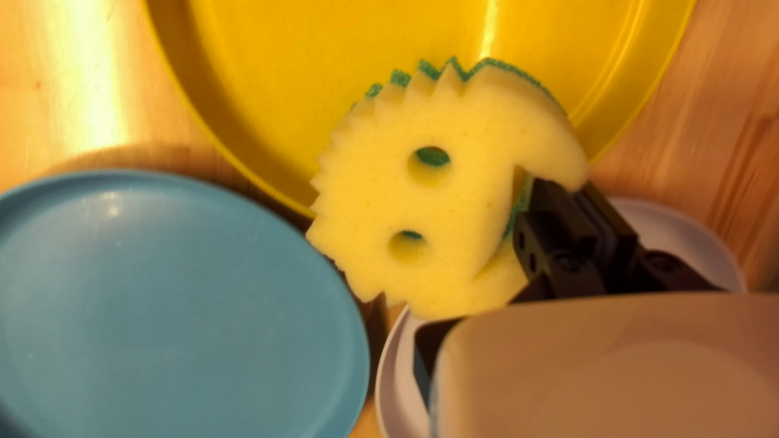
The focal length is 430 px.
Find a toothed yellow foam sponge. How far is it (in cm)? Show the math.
Position in the image: (434, 142)
Opposite edges: (338, 125), (507, 223)
Size in the image = √((507 − 338)² + (223 − 125)²) = 195 px
Actual size ≈ 6.6 cm
Distance = focal length × actual size ÷ size in the image = 430 × 6.6 ÷ 195 = 14.6 cm
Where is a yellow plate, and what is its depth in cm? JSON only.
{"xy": [277, 61], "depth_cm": 21.3}
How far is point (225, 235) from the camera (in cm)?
24.7
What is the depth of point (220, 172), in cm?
23.5
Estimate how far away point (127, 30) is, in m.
0.205
